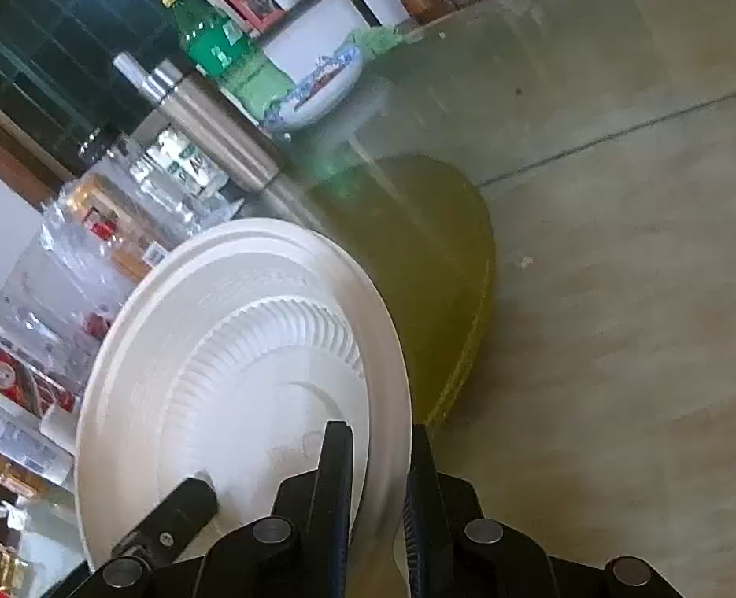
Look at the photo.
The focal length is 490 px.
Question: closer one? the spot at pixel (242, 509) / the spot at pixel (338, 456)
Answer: The spot at pixel (338, 456).

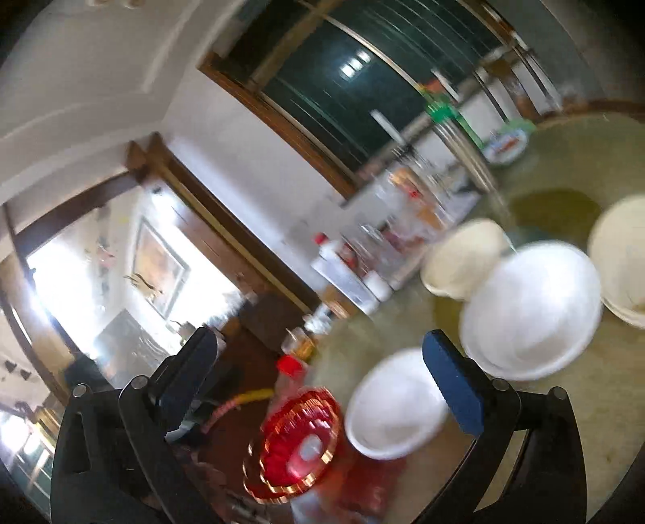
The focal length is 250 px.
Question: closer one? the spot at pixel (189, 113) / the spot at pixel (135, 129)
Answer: The spot at pixel (135, 129).

